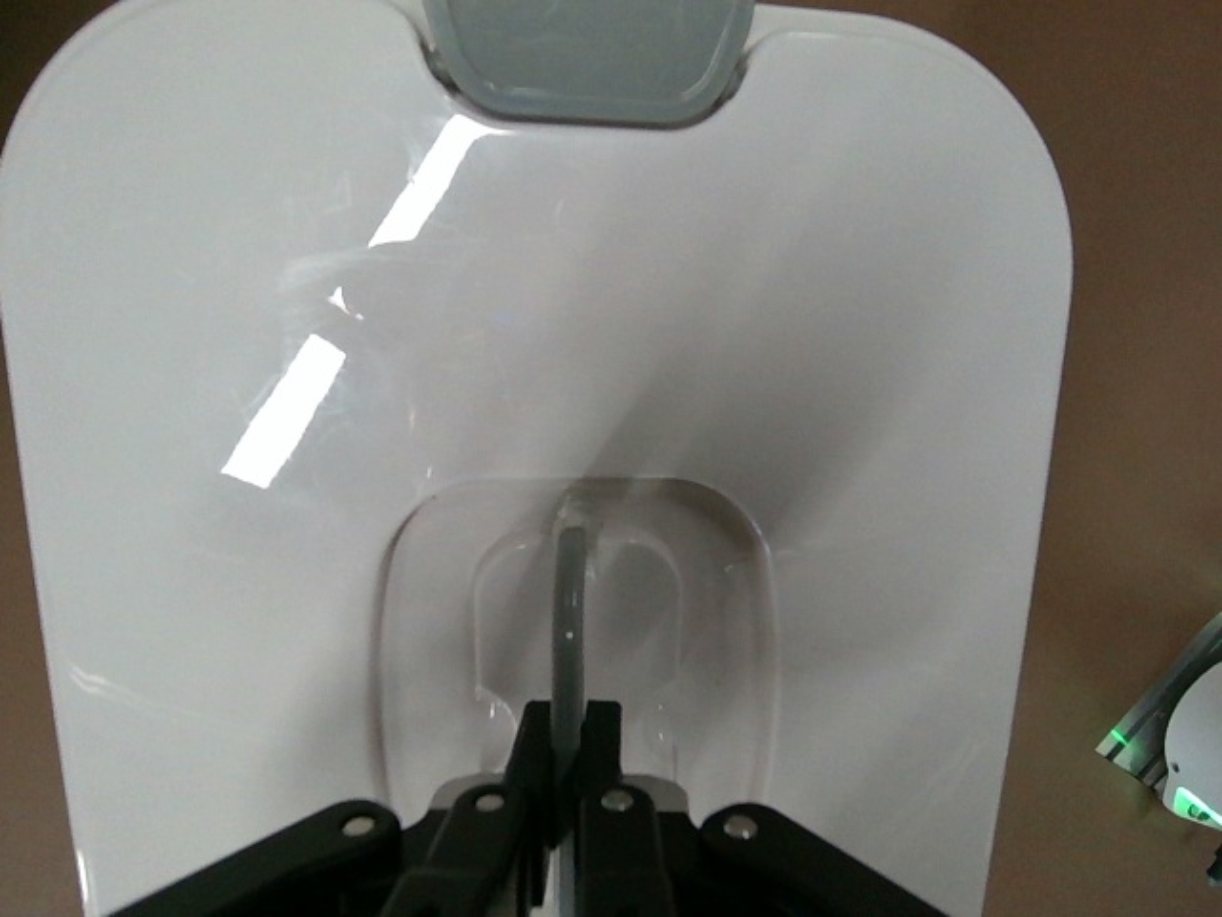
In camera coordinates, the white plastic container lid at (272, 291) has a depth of 15.5 centimetres.
